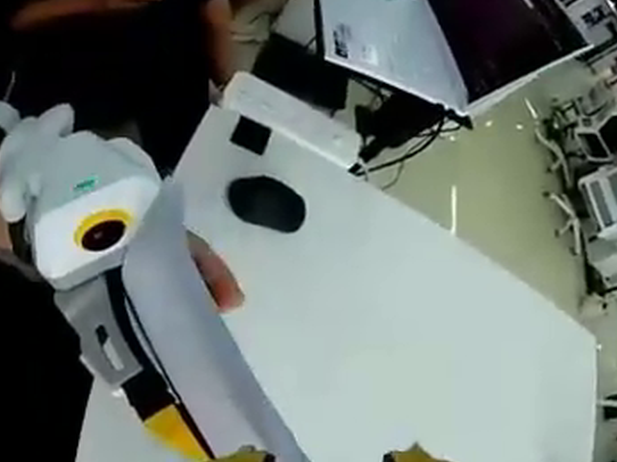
Let's figure out how wide the black mouse at (261, 200) is. Measure in cm. Reply in plain English. It measures about 6 centimetres.
In the real world, how long is the black mouse at (261, 200) in cm? Reply in plain English. Approximately 10 centimetres.
What depth does the camera see the black mouse at (261, 200) at in cm? Reply in plain English. Roughly 45 centimetres from the viewpoint.
